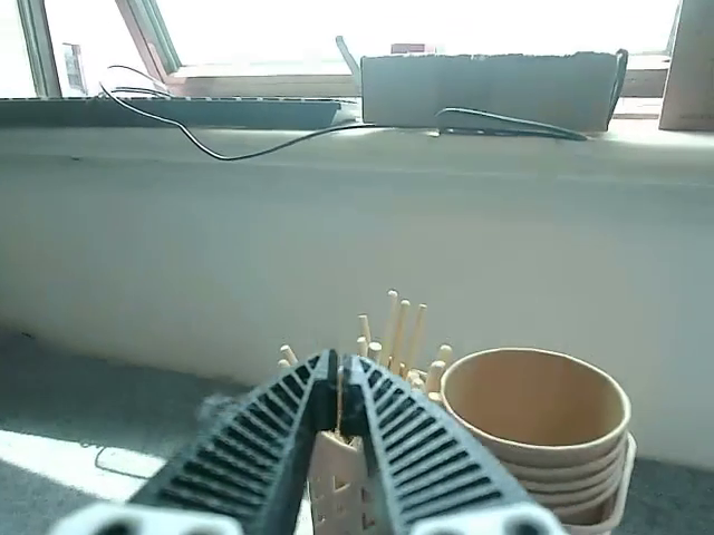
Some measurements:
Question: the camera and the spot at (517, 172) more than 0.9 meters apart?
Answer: no

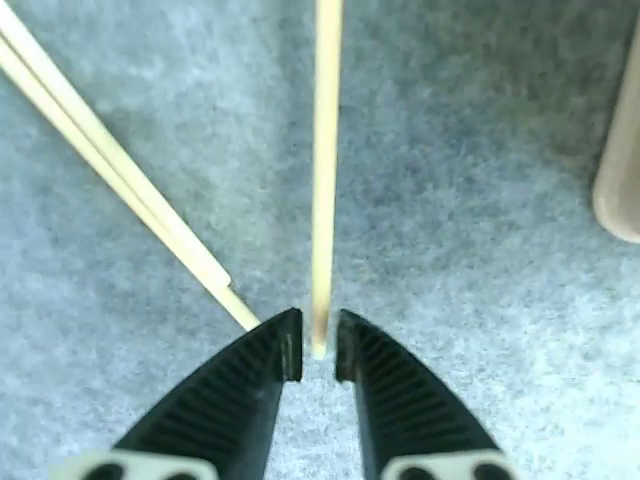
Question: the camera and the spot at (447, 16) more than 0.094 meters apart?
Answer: yes

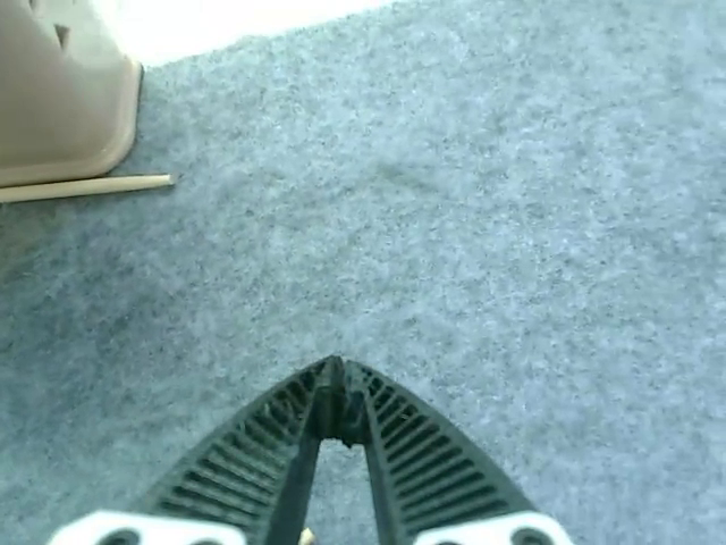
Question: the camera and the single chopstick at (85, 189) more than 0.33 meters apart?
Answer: no

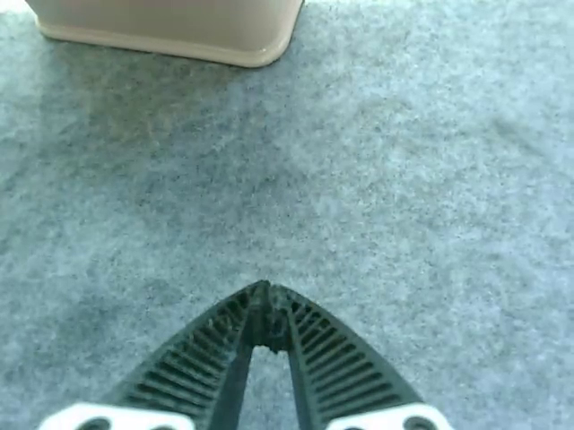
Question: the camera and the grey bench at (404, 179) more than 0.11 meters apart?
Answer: yes

